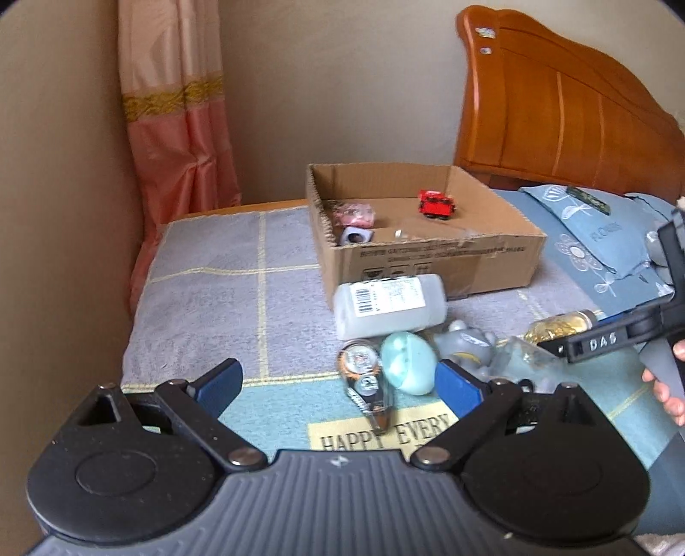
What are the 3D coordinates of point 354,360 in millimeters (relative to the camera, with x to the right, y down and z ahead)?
(12, 60, 256)

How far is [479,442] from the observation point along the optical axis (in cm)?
6.2

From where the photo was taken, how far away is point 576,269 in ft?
1.95

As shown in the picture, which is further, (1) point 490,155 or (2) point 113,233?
(1) point 490,155

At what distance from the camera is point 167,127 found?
0.52m

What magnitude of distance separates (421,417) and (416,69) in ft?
3.25

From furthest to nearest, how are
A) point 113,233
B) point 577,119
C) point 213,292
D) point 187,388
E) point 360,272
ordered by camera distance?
point 577,119 → point 113,233 → point 213,292 → point 360,272 → point 187,388

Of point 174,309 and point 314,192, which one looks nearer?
point 174,309

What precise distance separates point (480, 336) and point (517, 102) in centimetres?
88.9

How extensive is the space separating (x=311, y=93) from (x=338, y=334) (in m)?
0.83

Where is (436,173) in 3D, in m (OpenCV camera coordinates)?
(0.164, -0.192, 0.496)

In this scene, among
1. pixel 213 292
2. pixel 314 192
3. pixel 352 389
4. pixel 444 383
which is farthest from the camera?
pixel 314 192

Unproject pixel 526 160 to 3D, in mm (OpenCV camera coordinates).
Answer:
(597, -406, 835)

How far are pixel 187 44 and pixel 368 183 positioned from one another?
1.498ft

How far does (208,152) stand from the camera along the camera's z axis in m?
0.61

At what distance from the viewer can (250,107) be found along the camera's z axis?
82.1 cm

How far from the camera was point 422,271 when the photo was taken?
0.30 meters

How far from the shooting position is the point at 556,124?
0.78 m

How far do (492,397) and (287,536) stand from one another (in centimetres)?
6.9

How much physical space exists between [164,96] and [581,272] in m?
0.97

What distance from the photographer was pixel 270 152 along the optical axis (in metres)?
0.93

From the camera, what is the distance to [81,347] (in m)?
0.41
